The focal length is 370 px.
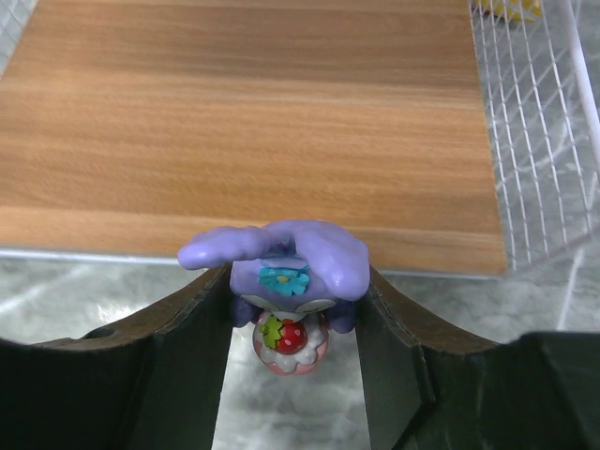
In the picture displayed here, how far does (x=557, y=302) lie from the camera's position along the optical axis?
0.596ft

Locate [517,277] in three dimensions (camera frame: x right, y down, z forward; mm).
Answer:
(107, 28, 186)

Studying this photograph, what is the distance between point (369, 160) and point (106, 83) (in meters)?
0.16

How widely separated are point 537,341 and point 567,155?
22.8 centimetres

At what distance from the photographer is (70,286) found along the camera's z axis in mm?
187

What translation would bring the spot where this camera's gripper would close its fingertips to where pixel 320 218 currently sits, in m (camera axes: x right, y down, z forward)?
(0.012, -0.021, 0.037)

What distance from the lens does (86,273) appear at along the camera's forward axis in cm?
19.0

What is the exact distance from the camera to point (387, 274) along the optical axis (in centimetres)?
18.7

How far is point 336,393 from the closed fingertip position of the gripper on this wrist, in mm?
65

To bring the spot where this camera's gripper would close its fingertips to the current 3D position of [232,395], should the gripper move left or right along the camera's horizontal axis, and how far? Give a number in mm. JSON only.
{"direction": "left", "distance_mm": 29}

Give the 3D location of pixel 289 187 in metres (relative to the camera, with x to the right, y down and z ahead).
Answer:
(-0.009, -0.018, 0.192)

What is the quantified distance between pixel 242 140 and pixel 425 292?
125 mm

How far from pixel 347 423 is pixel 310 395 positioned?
0.02m

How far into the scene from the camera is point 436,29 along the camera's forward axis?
0.23 metres

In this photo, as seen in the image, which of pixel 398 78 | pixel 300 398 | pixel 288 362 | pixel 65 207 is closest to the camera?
pixel 288 362

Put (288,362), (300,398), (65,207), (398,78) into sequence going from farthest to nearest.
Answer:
(398,78) > (65,207) > (300,398) > (288,362)

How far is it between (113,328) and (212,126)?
0.488ft

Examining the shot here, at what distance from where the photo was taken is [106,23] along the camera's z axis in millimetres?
237

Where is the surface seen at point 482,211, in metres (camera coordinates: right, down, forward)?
(0.089, -0.006, 0.185)

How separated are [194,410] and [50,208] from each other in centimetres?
15.3

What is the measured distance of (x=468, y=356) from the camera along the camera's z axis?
42 mm

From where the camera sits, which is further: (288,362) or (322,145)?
(322,145)

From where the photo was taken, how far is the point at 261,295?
4.57 inches

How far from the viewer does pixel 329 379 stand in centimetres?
17.0

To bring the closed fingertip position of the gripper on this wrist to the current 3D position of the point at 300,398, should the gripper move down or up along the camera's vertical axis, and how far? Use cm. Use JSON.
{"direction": "down", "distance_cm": 6.2}

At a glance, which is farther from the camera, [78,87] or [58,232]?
[78,87]
